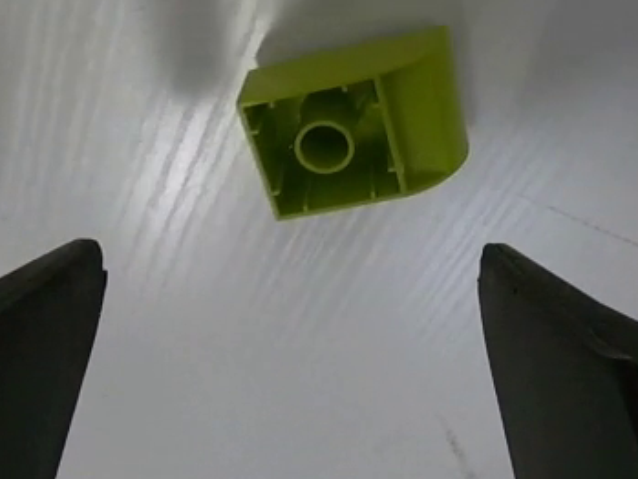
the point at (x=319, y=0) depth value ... 0.161 meters
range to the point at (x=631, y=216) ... 0.189 meters
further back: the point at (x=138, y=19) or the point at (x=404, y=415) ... the point at (x=404, y=415)
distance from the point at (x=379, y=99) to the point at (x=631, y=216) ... 0.082 meters
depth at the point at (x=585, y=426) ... 0.093 meters
